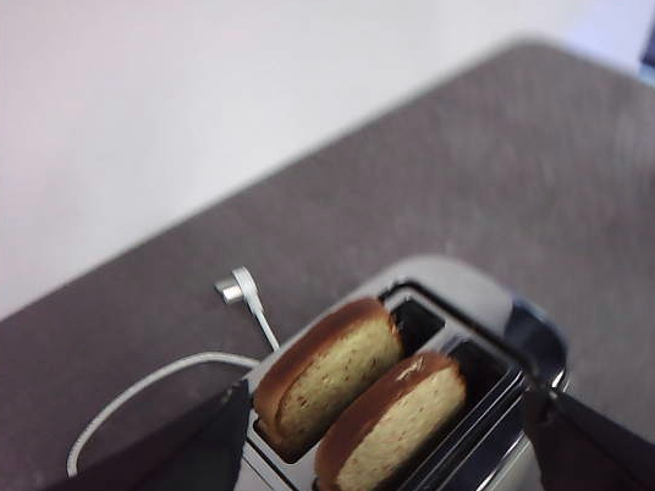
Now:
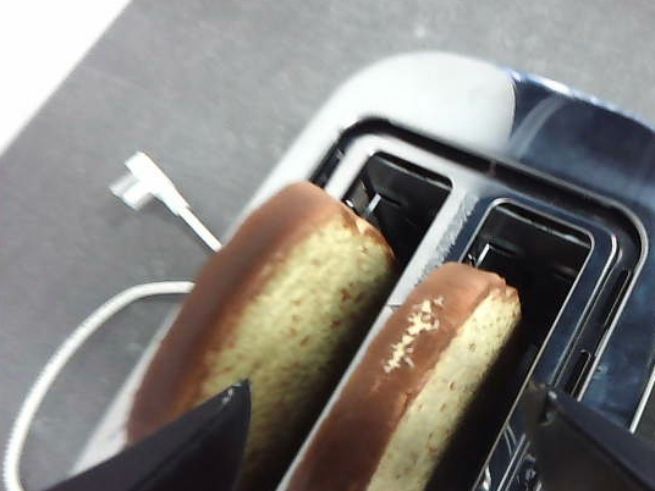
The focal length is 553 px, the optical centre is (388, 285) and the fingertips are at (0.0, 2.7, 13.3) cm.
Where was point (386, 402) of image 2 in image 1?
[392, 392]
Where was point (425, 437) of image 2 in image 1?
[401, 427]
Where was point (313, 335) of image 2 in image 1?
[352, 377]
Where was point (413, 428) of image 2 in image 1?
[398, 415]
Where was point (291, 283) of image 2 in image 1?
[356, 340]
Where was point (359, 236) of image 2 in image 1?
[391, 333]
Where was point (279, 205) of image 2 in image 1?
[362, 303]
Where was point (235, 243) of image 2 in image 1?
[337, 310]
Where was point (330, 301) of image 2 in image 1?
[367, 361]
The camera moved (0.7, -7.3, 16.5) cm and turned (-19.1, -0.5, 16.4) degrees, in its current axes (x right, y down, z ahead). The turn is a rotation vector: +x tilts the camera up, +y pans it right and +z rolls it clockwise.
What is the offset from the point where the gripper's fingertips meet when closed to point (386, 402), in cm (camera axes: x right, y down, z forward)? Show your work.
Same point in image 1: (392, 392)
Lens distortion: small
Without the rotation = (392, 392) rotated by (19.1, 0.5, -16.4) degrees = (400, 202)
Disparity in y = 202 − 402 = -200 px
Pixels from centre = 202 − 285 = -83 px
Depth = (focal length × move down − pixels from centre × move ahead) ÷ disparity = (553 × (-7.3) − (-83) × 16.5) ÷ (-200) = (-4036.9 − (-1369.5)) ÷ (-200) = -2667.4 ÷ (-200) = 13.3 cm
Right of the camera = (x − centre x) × depth ÷ focal length = (386 − 388) × 13.3 ÷ 553 = 0.0 cm
Down from the camera = (y − centre y) × depth ÷ focal length = (402 − 285) × 13.3 ÷ 553 = 2.8 cm
Offset = (right, down, depth) − fingertips = (0.0, 2.8, 13.3) − (0.0, 2.7, 13.3) = (0.0, 0.1, 0.0) cm
Would closing now pinch that exact spot? yes
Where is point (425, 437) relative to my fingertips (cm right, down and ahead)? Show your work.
Same point in image 1: (401, 427)
Lens distortion: small
Without the rotation = (401, 427) rotated by (19.1, 0.5, -16.4) degrees = (418, 232)
Disparity in y = 232 − 437 = -205 px
Pixels from centre = 232 − 285 = -53 px
Depth = (focal length × move down − pixels from centre × move ahead) ÷ disparity = (553 × (-7.3) − (-53) × 16.5) ÷ (-205) = (-4036.9 − (-874.5)) ÷ (-205) = -3162.4 ÷ (-205) = 15.4 cm
Right of the camera = (x − centre x) × depth ÷ focal length = (425 − 388) × 15.4 ÷ 553 = 1.0 cm
Down from the camera = (y − centre y) × depth ÷ focal length = (437 − 285) × 15.4 ÷ 553 = 4.2 cm
Offset = (right, down, depth) − fingertips = (1.0, 4.2, 15.4) − (0.0, 2.7, 13.3) = (1.0, 1.5, 2.1) cm
Would closing now pinch that exact spot? no
